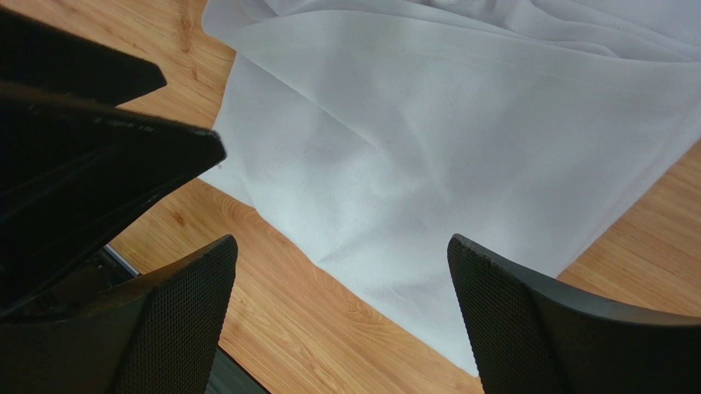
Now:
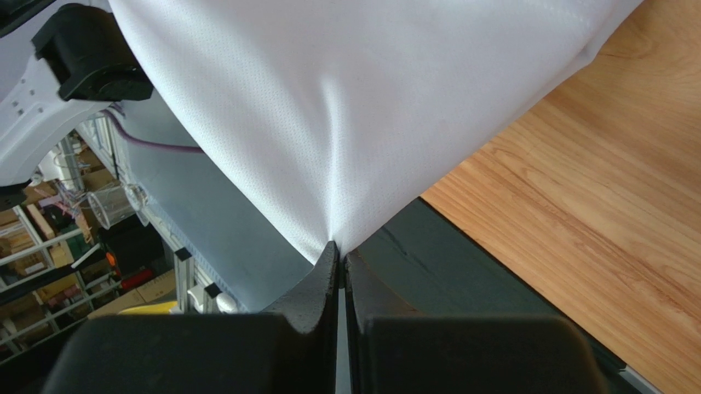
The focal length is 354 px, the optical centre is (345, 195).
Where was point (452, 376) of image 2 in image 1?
on the gripper
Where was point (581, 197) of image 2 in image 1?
out of view
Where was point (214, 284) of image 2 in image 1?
out of view
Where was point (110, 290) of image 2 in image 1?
out of view
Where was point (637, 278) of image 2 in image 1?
out of view
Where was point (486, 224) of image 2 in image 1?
out of view
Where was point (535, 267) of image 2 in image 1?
out of view
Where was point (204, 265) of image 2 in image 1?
out of view
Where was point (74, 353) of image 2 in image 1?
on the gripper
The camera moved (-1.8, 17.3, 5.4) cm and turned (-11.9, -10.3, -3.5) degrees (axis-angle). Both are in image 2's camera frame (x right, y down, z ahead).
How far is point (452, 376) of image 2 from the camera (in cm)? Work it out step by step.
Same point in image 1: it moves with the camera, so can't triangulate
Depth by eye ≈ 2.9 cm
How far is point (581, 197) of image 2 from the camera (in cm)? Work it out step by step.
Same point in image 1: out of view, so can't triangulate
Depth by eye ≈ 22.5 cm
